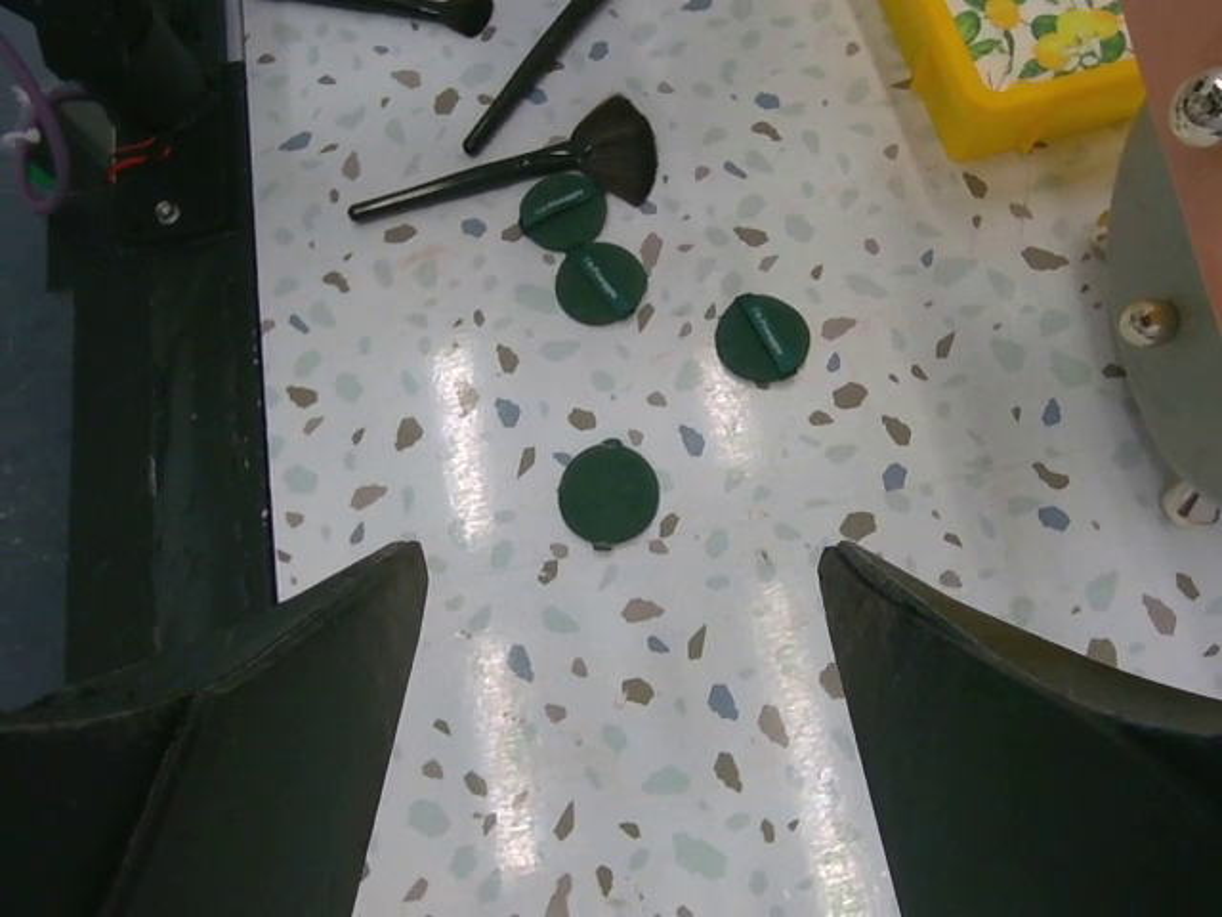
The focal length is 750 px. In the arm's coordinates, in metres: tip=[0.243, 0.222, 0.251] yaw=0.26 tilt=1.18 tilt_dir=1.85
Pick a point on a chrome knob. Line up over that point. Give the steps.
Chrome knob: at (1148, 319)
Going straight down, the gripper lands at: (655, 647)
Gap right in the picture ≈ 0.231 m
Gap up in the picture ≈ 0.139 m
Picture right, in the arm's axes = (cos(yaw), sin(yaw)) = (cos(0.26), sin(0.26)) = (0.966, 0.257)
Picture up, in the arm's axes = (-sin(yaw), cos(yaw)) = (-0.257, 0.966)
Move = gap right × picture right + gap up × picture up = 0.231 × (0.966, 0.257) + 0.139 × (-0.257, 0.966) = (0.187, 0.194) m
New position = tip + move = (0.243, 0.222) + (0.187, 0.194) = (0.430, 0.416) m
Length of the move = √(0.187² + 0.194²) = 0.269 m
Lined up to begin with (within 0.02 m)? 0.269 ≥ 0.02, so no
